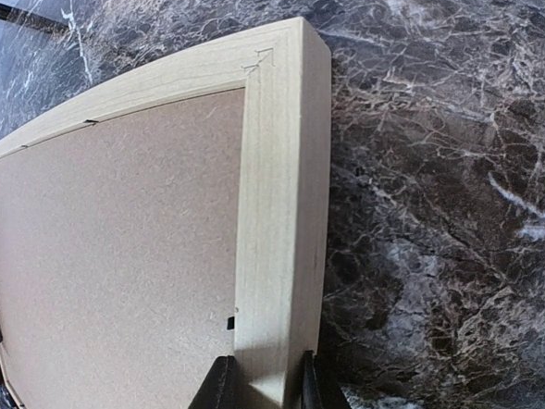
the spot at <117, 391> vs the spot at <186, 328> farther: The spot at <117, 391>
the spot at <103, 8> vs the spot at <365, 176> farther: The spot at <103, 8>
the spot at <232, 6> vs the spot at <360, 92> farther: The spot at <232, 6>
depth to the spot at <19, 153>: 202 millimeters
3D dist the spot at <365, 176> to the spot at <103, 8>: 234 millimeters
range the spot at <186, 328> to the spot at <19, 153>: 219 millimeters
